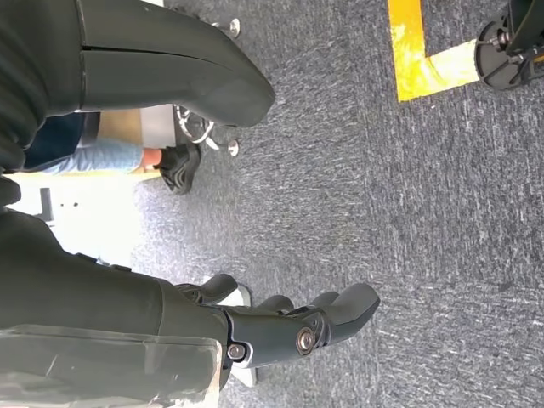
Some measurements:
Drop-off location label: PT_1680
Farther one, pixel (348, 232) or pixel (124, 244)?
Farther: pixel (124, 244)
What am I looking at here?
Dark robot parts, including a jointed hand, extend over a grey carpeted floor with yellow tape in one corner, while part of a person's leg and a black shoe can be seen at the left.
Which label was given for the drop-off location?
The drop-off location label is PT_1680.
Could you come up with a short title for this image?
Robot Hand Above Grey Carpet
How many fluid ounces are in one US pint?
16 US fluid ounces
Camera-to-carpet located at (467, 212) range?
The depth is 23.8 inches.
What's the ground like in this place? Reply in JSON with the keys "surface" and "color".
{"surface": "carpet", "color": "grey"}
